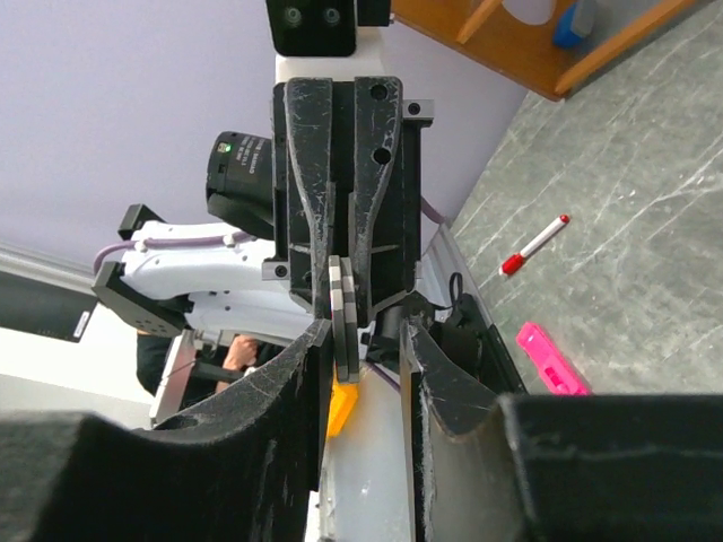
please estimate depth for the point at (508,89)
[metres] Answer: Close to 0.698 m.
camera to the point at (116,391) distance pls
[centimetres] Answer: It's 311.3 cm away.
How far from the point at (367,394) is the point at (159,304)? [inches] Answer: Just about 19.8 in.
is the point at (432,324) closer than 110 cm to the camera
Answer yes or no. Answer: yes
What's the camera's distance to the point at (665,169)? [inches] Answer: Its depth is about 16.0 in.
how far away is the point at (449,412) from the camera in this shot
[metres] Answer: It's 0.077 m away.
